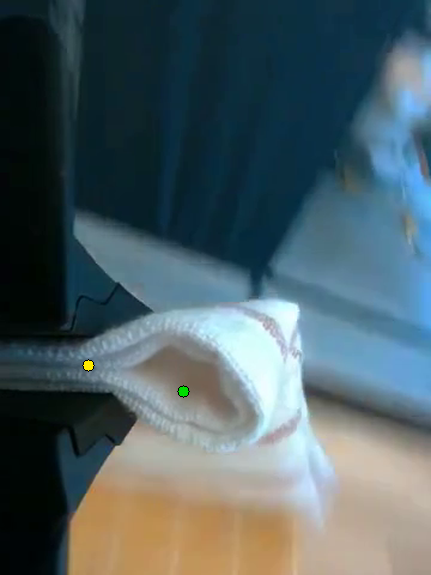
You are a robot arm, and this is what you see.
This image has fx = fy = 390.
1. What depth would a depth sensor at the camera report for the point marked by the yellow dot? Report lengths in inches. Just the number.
3
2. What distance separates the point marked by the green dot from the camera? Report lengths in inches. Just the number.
3
